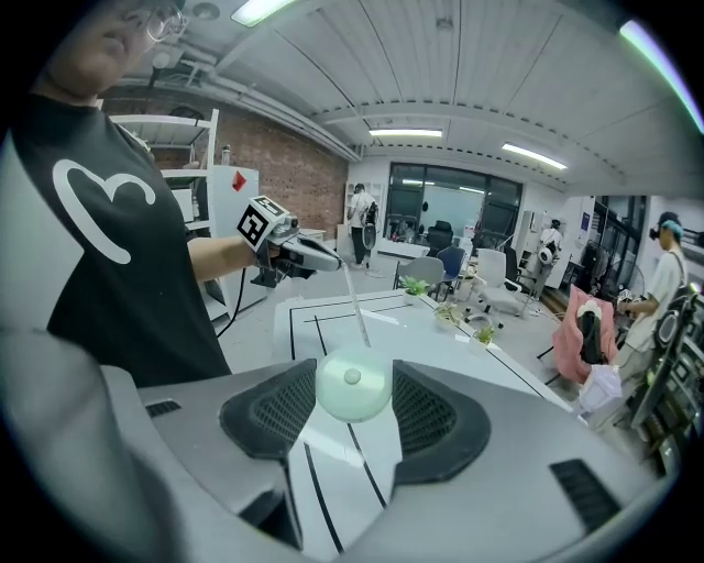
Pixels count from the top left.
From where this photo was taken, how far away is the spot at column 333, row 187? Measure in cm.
382.2 cm.
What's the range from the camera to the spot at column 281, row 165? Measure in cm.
230.4 cm.
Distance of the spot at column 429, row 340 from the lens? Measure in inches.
17.2 in.
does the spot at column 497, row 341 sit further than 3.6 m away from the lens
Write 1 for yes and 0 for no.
0
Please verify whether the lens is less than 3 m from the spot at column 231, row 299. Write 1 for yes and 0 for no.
1
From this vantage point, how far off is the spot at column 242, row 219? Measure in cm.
23.8 cm.
